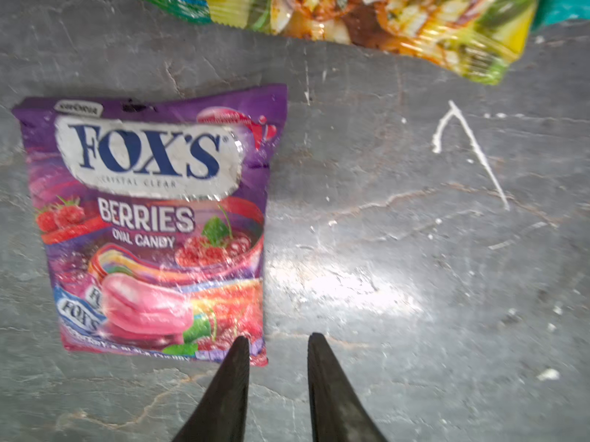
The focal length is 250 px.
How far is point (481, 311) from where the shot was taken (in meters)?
0.174

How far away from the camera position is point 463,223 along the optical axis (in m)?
0.155

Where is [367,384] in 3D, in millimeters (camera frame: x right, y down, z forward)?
(52, 111, 190)

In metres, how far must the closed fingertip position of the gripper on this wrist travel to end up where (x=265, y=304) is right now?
0.073

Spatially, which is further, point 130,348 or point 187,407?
point 187,407

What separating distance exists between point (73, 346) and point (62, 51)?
0.507 feet

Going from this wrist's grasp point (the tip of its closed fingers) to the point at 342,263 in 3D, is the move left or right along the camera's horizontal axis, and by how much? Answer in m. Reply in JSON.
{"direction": "right", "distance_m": 0.037}

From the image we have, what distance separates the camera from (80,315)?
13.1 centimetres

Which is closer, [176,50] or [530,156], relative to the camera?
[176,50]

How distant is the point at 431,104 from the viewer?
0.134 m

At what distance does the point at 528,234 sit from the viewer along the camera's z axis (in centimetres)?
15.8

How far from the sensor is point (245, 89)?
0.385 feet

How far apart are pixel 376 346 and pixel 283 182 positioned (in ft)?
0.412

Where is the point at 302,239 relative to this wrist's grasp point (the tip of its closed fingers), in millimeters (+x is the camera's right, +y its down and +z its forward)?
(11, -36, 58)

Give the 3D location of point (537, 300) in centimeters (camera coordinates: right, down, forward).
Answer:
(15.6, 4.8, 17.3)

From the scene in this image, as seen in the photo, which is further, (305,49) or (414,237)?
(414,237)

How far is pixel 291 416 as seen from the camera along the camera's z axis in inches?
7.80

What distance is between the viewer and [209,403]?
0.063m

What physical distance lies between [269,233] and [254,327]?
0.052 meters

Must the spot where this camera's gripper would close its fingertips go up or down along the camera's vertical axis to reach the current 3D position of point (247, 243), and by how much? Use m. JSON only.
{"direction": "up", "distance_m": 0.036}

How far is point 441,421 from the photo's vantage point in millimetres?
203

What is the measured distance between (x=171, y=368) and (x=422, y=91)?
9.25 inches

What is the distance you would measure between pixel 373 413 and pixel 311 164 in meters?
0.183

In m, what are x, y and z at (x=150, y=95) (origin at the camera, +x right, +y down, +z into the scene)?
(-0.078, -0.064, 0.126)

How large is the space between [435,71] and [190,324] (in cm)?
18.0
